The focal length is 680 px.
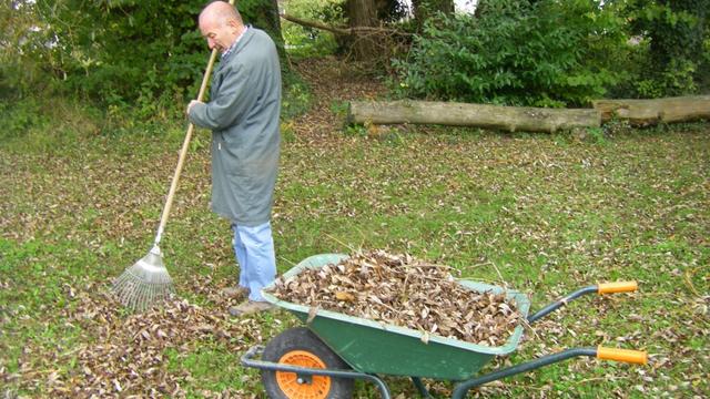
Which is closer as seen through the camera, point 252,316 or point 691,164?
point 252,316

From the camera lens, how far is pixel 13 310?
4.51 meters

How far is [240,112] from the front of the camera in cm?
409

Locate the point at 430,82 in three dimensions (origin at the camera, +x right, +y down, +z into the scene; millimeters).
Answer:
(1079, -1661, 9719)

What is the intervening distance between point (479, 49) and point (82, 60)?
5.46 meters

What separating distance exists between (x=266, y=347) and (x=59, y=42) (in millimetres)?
7201

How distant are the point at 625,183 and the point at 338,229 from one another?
3.42 metres

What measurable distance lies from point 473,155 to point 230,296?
4449mm

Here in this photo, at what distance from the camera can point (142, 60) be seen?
9609 mm

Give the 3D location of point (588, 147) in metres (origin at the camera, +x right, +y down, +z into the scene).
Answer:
(3.04, -0.67, 8.92)

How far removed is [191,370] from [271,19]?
24.8 feet

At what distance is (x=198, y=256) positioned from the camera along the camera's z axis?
551cm

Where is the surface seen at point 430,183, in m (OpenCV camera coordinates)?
(0.81, -0.17, 7.34)

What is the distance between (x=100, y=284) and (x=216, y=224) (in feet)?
4.64

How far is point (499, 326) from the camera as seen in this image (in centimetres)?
326

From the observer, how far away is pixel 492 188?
7176 mm

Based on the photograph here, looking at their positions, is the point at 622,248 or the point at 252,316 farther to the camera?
the point at 622,248

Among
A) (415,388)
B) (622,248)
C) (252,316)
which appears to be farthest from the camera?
(622,248)

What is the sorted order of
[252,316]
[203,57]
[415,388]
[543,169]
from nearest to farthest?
[415,388]
[252,316]
[543,169]
[203,57]

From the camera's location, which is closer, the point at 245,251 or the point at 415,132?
the point at 245,251

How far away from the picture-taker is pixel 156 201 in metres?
6.77

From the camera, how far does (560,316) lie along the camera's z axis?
4.70 metres

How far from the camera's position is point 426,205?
6711 mm
